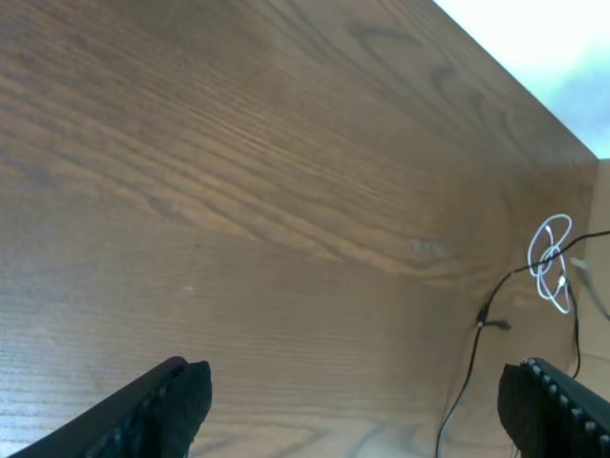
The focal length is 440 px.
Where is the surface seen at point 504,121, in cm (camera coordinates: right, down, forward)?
(31.0, -16.7, 65.3)

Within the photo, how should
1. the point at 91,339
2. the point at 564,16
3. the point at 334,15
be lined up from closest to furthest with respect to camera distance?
1. the point at 91,339
2. the point at 334,15
3. the point at 564,16

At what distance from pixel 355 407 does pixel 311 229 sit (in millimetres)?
213

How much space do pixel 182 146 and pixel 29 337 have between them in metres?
0.17

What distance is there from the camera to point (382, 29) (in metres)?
0.49

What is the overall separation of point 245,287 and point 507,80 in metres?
0.53

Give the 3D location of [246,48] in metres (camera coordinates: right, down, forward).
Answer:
(-0.051, -0.161, 0.401)

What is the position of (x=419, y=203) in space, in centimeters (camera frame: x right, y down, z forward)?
(14.4, -3.3, 54.4)

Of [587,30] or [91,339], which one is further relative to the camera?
[587,30]

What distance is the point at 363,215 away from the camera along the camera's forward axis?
0.49m

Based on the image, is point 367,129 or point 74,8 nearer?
point 74,8

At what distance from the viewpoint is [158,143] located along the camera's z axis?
361 mm

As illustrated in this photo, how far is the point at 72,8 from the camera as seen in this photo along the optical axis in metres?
0.32

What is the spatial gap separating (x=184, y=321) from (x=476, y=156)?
455 mm

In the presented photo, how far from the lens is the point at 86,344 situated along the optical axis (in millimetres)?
340

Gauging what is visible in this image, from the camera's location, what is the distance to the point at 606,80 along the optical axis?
24.05 inches

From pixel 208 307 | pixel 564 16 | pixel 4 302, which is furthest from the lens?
pixel 564 16

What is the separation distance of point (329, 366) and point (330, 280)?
3.65 inches

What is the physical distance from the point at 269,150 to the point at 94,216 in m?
0.16

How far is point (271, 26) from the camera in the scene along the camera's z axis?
41.3 cm

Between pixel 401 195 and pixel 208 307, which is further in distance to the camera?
pixel 401 195

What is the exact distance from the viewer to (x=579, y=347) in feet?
2.73

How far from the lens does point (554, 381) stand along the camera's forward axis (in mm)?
77
